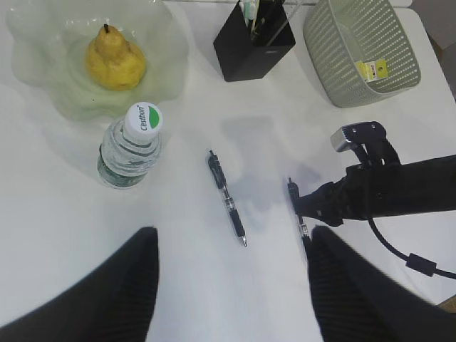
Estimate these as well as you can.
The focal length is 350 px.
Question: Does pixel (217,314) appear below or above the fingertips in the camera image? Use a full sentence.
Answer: In the camera image, pixel (217,314) is below the fingertips.

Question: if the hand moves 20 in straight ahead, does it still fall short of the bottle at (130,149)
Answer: no

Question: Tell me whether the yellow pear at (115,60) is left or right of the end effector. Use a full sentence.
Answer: With the gripper as reference, the yellow pear at (115,60) sits to the left.

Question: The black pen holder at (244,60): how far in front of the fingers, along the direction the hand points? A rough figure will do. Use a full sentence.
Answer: In the pointing direction, the distance still to close between the jaws and the black pen holder at (244,60) is 43 cm.

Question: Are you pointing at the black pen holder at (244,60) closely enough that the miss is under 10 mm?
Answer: no

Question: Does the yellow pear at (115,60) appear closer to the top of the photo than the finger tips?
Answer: Yes.

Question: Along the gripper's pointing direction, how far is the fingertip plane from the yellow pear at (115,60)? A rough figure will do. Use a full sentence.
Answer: The yellow pear at (115,60) lies ahead of the gripper tips, along the gripper axis, by 35 cm.

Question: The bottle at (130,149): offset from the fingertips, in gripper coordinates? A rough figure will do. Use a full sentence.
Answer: Using the gripper's own axes, the move from the fingertips to the bottle at (130,149) is 10 cm to the left, 4 cm down and 21 cm forward.

